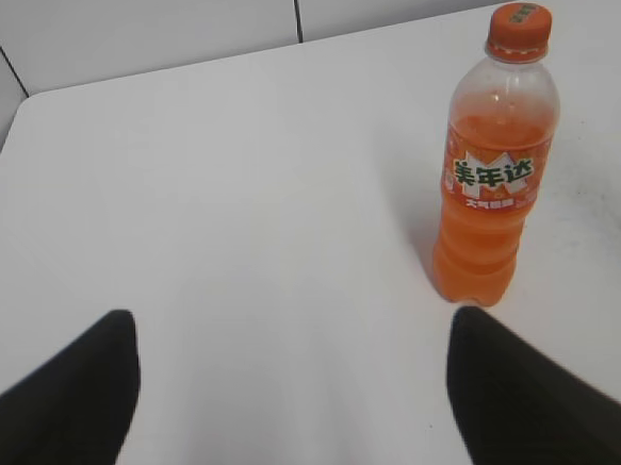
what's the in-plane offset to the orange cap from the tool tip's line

Move 4.5 inches to the right and 2.4 inches up.

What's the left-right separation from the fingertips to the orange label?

It's 4.6 inches to the right.

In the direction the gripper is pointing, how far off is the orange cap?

It's 6.8 inches.

